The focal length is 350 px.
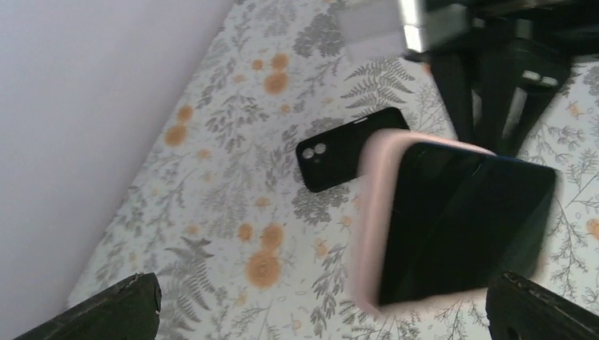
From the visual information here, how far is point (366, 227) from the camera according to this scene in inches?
5.08

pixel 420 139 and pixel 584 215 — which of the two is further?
pixel 584 215

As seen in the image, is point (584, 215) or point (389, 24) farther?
point (584, 215)

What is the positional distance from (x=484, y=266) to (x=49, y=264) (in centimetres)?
53.3

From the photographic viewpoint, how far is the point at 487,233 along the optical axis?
164mm

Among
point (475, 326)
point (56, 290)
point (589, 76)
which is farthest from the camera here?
point (56, 290)

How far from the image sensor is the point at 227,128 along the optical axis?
21.11 inches

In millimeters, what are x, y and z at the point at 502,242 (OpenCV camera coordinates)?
(105, 37, 174)

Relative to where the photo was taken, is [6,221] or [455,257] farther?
[6,221]

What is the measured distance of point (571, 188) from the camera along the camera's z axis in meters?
0.368

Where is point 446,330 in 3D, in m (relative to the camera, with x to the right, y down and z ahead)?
(0.154, 0.168, 0.354)

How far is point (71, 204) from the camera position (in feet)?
1.577

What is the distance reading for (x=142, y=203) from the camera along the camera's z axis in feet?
1.740

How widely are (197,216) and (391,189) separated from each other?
0.410 metres

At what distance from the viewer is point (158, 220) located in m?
0.510

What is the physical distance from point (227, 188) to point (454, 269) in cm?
38.7

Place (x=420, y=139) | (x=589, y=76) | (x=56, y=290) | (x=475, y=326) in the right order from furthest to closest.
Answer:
(x=56, y=290)
(x=589, y=76)
(x=475, y=326)
(x=420, y=139)

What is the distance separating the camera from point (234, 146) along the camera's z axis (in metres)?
0.520

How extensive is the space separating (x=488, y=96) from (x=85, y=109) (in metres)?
0.472

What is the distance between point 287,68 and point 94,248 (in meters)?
0.402

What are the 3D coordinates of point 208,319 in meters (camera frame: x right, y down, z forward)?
(-0.112, 0.185, 0.434)

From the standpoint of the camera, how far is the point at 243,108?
54.2cm

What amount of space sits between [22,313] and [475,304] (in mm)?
558
